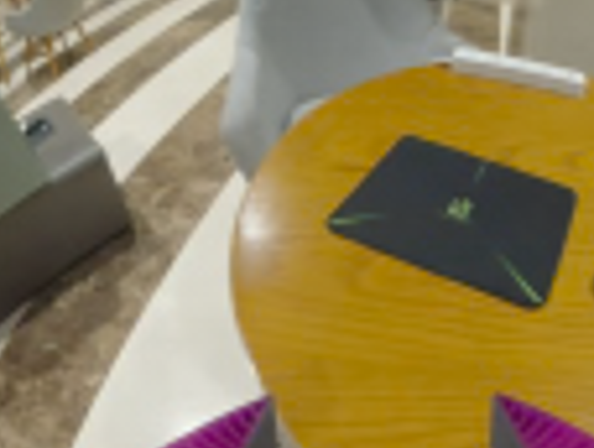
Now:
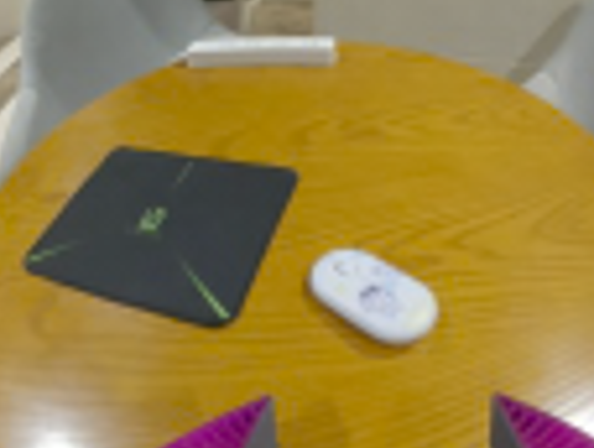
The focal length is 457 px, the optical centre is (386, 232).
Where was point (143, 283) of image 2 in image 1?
[461, 262]
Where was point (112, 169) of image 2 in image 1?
[405, 154]
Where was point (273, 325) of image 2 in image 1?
[571, 313]
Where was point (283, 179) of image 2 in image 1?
[567, 196]
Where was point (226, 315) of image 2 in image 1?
[538, 299]
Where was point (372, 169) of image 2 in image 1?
out of view
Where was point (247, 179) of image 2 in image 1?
[535, 190]
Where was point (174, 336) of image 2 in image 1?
[493, 309]
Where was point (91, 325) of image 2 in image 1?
[412, 289]
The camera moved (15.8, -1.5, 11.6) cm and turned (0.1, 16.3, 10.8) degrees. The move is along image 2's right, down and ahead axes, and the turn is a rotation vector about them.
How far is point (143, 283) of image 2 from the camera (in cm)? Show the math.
Same point in image 1: (461, 262)
Lens distortion: too large to triangulate
Depth ≈ 35.2 cm
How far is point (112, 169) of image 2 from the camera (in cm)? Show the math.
Same point in image 1: (405, 154)
Lens distortion: too large to triangulate
Depth ≈ 45.5 cm
